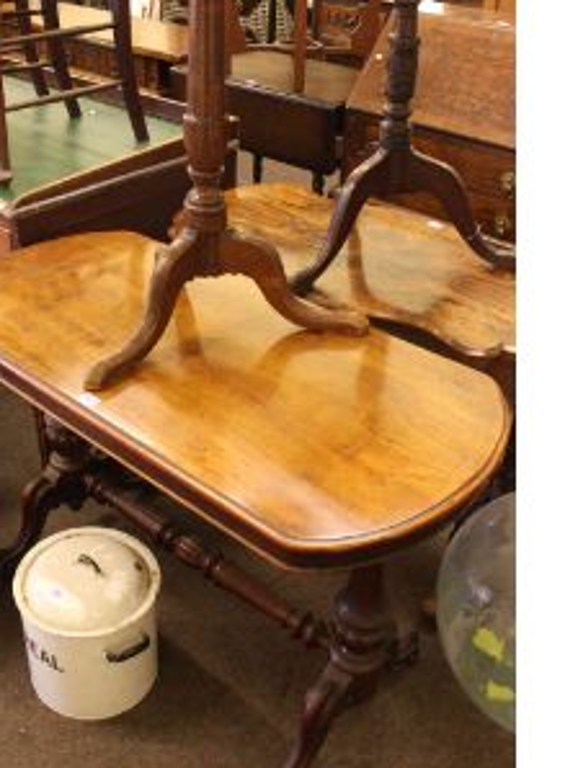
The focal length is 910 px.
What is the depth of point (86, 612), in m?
1.503
